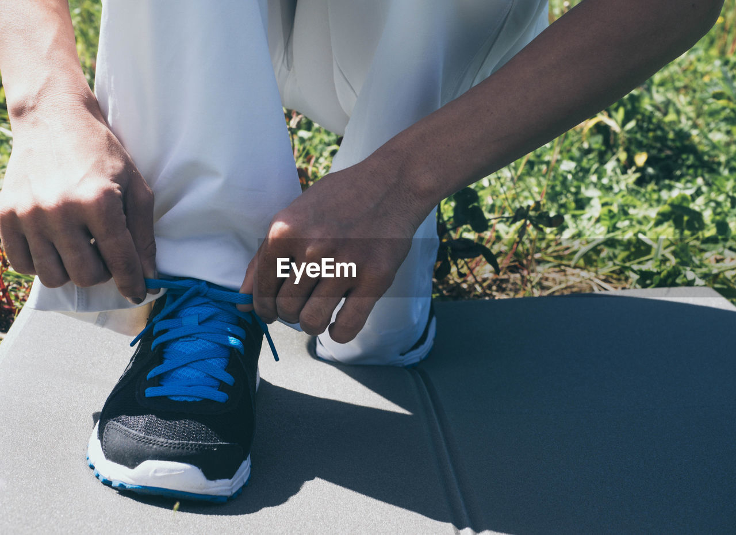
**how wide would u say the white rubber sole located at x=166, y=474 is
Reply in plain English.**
The span of the white rubber sole located at x=166, y=474 from edge to edge is 9.8cm.

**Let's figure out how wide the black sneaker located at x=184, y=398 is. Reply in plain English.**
The width of the black sneaker located at x=184, y=398 is 9.0cm.

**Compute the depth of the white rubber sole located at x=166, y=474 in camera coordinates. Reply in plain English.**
The distance from the camera to the white rubber sole located at x=166, y=474 is 58.5cm.

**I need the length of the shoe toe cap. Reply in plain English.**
End to end, the shoe toe cap spans about 8.8cm.

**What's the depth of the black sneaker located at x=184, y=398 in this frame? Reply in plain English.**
The camera depth at the black sneaker located at x=184, y=398 is 62.0cm.

